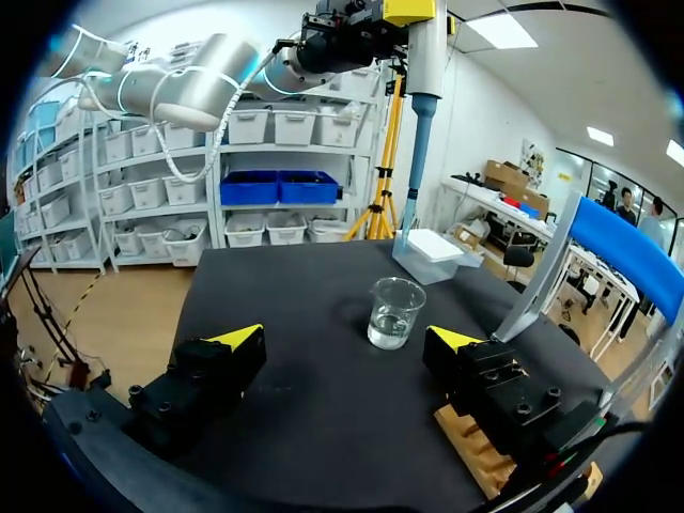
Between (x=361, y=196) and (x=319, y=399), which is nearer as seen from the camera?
(x=319, y=399)

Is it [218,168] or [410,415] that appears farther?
[218,168]

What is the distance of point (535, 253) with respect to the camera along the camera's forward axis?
2.766 m

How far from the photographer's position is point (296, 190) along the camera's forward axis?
1.503m

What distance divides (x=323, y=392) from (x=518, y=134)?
14.644ft

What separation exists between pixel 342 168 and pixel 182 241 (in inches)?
62.03

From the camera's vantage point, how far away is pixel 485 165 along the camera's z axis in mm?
2721

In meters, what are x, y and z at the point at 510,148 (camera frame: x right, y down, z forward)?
(2.730, -1.693, 2.744)

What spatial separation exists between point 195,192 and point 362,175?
151.5cm

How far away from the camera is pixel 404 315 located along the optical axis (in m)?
0.250

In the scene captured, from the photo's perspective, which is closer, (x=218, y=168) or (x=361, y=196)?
(x=218, y=168)

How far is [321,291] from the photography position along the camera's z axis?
38.5cm

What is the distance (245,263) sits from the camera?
430 millimetres

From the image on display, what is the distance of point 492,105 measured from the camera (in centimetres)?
228.8

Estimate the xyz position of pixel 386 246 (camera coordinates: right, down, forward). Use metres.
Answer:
(0.101, -0.008, 0.572)

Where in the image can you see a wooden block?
[481, 450]

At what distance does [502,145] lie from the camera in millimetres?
2675

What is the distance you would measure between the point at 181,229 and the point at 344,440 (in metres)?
1.971

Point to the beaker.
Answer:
(394, 312)
